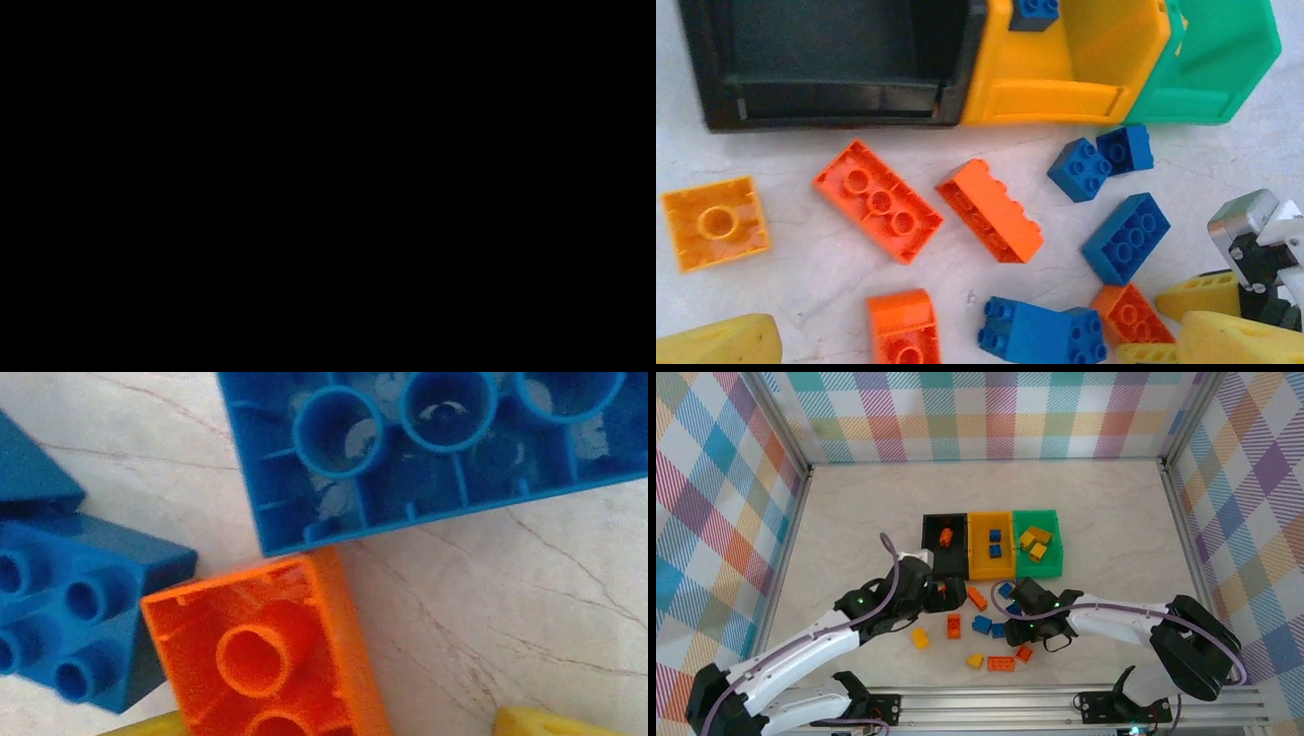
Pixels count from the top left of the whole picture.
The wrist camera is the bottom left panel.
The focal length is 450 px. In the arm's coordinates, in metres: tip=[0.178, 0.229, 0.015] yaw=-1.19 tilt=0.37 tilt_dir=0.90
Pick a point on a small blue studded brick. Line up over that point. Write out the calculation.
Small blue studded brick: at (73, 605)
Spot straight below the gripper: (351, 730)
Error right in the picture: about -0.046 m
Error up in the picture: about 0.029 m
Picture right, in the arm's axes = (cos(yaw), sin(yaw)) = (cos(-1.19), sin(-1.19)) = (0.372, -0.928)
Picture up, in the arm's axes = (-sin(yaw), cos(yaw)) = (0.928, 0.372)
Move = error right * picture right + error up * picture up = -0.046 * (0.372, -0.928) + 0.029 * (0.928, 0.372) = (0.010, 0.053) m
New position = tip + move = (0.178, 0.229) + (0.010, 0.053) = (0.188, 0.282) m
Length of the move = sqrt(0.010^2 + 0.053^2) = 0.054 m
Lined up before moving (within 0.02 m)? 0.054 >= 0.02, so no
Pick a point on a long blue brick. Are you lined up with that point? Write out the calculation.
Long blue brick: at (464, 410)
Spot straight below the gripper: (351, 730)
Error right in the picture: about 0.021 m
Error up in the picture: about 0.064 m
Picture right, in the arm's axes = (cos(yaw), sin(yaw)) = (cos(-1.19), sin(-1.19)) = (0.372, -0.928)
Picture up, in the arm's axes = (-sin(yaw), cos(yaw)) = (0.928, 0.372)
Move = error right * picture right + error up * picture up = 0.021 * (0.372, -0.928) + 0.064 * (0.928, 0.372) = (0.067, 0.004) m
New position = tip + move = (0.178, 0.229) + (0.067, 0.004) = (0.245, 0.233) m
Length of the move = sqrt(0.067^2 + 0.004^2) = 0.067 m
Lined up (within 0.02 m)? 0.067 >= 0.02, so no
